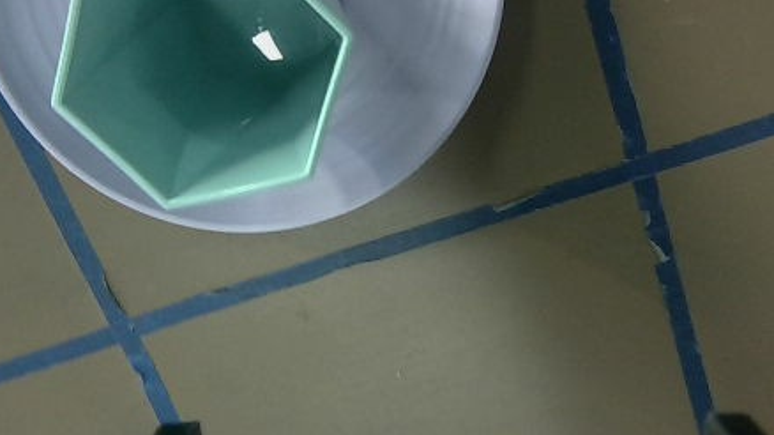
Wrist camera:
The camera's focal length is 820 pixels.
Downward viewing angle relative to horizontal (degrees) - 68 deg
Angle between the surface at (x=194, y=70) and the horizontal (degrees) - 84 deg
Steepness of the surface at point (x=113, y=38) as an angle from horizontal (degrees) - 86 deg
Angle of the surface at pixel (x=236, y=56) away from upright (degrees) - 84 deg
